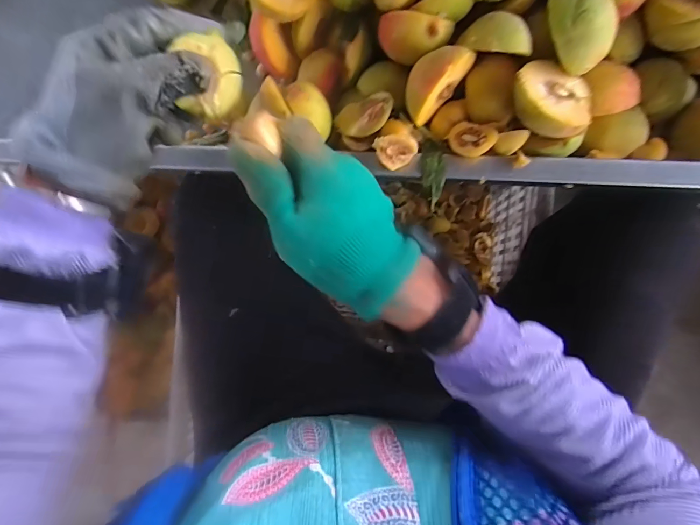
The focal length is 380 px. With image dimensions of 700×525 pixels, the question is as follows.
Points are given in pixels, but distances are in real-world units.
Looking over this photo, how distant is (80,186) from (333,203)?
157 millimetres

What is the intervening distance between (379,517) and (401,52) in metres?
0.325

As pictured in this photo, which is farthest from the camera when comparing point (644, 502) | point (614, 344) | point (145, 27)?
point (614, 344)

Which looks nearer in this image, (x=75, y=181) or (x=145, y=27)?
(x=75, y=181)

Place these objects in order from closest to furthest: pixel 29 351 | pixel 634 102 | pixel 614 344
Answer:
pixel 29 351 → pixel 634 102 → pixel 614 344

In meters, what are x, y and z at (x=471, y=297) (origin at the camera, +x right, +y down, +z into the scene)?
(0.072, 0.021, 0.225)

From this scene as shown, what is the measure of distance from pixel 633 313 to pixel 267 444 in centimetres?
33.7

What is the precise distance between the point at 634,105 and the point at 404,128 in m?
0.188

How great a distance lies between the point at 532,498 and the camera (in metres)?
0.203

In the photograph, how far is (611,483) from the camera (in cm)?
21.6

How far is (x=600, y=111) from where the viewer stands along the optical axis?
30.2 centimetres

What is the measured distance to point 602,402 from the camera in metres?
0.227

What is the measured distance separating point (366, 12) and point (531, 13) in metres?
0.134

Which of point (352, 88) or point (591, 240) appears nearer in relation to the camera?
point (352, 88)

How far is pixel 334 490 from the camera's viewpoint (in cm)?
21.5

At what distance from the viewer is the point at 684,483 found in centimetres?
21.3

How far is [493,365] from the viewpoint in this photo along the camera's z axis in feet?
0.719

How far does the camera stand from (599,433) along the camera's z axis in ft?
0.713

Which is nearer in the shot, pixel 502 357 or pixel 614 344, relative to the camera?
pixel 502 357

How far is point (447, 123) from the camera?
1.054 ft

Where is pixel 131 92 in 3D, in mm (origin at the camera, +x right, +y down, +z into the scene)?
(-128, -100, 223)

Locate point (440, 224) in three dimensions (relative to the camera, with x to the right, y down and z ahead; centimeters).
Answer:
(16.3, -6.9, 67.6)

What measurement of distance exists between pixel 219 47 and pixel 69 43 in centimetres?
9.0
